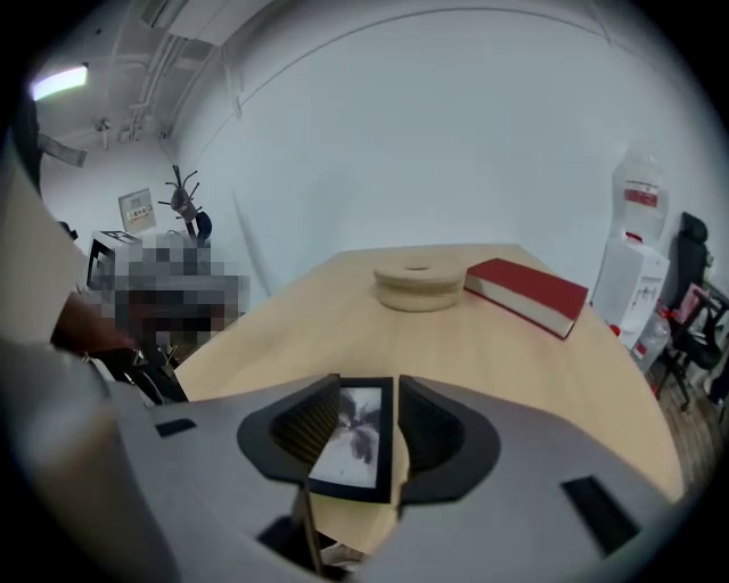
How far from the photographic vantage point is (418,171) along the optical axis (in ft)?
2.37

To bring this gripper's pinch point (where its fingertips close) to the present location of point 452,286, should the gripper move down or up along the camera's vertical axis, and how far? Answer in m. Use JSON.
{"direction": "up", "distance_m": 0.064}

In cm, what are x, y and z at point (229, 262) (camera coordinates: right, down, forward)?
(-165.3, -35.1, 173.0)

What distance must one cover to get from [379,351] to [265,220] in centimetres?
142.2

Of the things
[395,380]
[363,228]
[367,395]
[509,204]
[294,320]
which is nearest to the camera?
[367,395]

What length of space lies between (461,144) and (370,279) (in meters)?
0.77

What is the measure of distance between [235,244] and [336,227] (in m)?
1.30

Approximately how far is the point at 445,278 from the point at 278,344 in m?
0.39

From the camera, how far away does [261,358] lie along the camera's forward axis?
32.4 cm

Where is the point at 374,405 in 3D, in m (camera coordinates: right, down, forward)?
(0.009, 0.145, 0.194)

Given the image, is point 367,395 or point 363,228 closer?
point 367,395

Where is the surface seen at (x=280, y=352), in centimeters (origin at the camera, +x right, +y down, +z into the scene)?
(-18.4, 13.0, 33.4)

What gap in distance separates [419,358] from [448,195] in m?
0.80

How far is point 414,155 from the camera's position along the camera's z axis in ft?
2.27

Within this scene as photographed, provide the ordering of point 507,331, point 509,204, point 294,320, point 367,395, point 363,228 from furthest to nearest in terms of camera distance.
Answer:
point 363,228 > point 509,204 > point 294,320 > point 507,331 > point 367,395

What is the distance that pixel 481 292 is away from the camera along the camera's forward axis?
1.225ft

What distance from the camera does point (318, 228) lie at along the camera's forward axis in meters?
1.08

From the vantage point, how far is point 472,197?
689 mm

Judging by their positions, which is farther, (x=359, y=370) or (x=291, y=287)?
(x=291, y=287)

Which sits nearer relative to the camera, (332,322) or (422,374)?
(422,374)

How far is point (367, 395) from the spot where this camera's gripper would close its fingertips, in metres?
0.13

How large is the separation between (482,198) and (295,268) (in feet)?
4.40

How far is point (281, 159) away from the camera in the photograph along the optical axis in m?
0.92

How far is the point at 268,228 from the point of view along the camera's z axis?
1.25 meters

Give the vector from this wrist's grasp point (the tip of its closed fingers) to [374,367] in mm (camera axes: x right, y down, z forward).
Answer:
(18, 70, 159)

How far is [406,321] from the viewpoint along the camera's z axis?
355 millimetres

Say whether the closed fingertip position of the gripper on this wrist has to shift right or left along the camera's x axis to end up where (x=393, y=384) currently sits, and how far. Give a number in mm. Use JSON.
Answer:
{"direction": "right", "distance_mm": 44}
